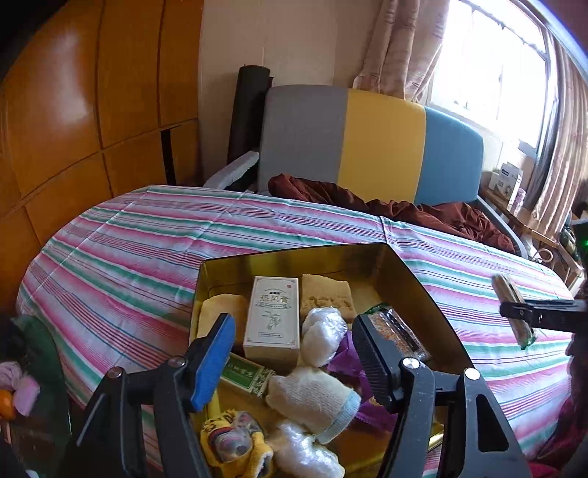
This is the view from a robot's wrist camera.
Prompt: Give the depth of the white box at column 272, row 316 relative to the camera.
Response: Approximately 22.0 cm.

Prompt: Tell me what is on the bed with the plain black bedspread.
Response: The bedspread is not plain black but striped in several colours, and an open container of assorted items sits on it.

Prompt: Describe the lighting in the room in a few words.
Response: Bright daylight from a window

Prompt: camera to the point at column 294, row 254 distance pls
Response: Approximately 31.1 cm.

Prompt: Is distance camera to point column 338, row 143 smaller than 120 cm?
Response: Yep.

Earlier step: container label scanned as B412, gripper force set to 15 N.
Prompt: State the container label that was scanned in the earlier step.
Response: The container label was scanned as B412.

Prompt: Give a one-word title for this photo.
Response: Bedroom

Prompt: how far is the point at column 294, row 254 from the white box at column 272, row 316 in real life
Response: Approximately 11.4 cm.

